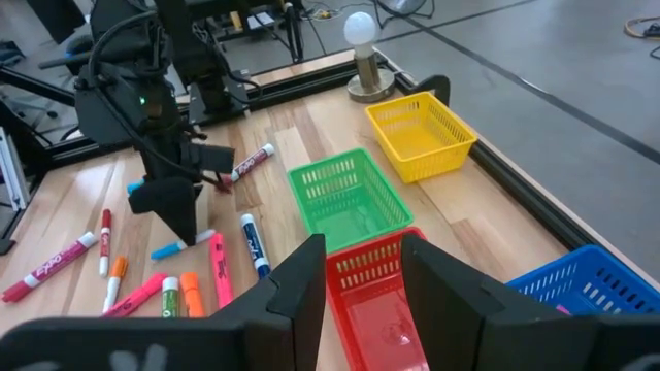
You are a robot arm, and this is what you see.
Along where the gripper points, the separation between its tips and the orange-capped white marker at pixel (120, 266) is 0.277 metres.
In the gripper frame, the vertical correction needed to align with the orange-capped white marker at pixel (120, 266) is 0.196 metres down.
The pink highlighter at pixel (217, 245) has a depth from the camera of 0.429 metres.
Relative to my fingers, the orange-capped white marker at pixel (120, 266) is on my left.
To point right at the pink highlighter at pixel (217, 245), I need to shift 0.157 metres left and 0.165 metres down.
